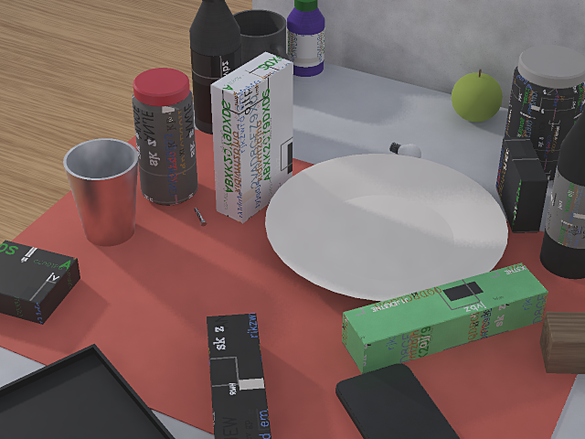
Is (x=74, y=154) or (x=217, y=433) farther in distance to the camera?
(x=74, y=154)

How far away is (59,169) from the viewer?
254.7 cm

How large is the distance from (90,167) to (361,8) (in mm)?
454

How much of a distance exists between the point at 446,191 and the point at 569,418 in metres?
0.329

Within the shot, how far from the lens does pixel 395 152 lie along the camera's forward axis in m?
1.250

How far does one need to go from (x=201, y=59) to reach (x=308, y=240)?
0.269m

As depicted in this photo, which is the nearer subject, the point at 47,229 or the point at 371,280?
the point at 371,280

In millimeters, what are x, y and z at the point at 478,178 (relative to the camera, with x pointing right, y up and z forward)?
(215, 47, 1223)

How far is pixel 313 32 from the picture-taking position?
4.497 feet

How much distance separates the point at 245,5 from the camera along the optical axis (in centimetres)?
325.8

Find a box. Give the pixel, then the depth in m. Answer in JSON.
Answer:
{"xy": [252, 134], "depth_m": 1.099}

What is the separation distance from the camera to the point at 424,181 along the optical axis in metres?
1.193

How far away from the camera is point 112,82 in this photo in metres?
2.877

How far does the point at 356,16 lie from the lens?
1.385 meters

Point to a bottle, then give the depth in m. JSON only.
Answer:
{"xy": [305, 38], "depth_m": 1.374}

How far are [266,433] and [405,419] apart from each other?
0.130 meters

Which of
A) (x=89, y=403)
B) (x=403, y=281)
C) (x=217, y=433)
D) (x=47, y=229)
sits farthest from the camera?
(x=47, y=229)

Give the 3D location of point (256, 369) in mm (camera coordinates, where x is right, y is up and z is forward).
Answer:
(-32, -130, 924)

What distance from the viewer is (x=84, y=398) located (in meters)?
0.942
